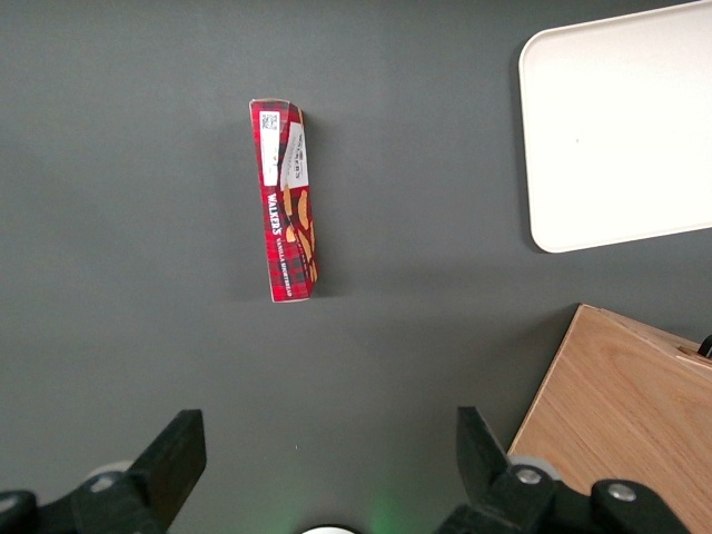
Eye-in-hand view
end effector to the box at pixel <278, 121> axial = 29.5 cm
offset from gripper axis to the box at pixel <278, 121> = left 6.6 cm, then up 15.6 cm
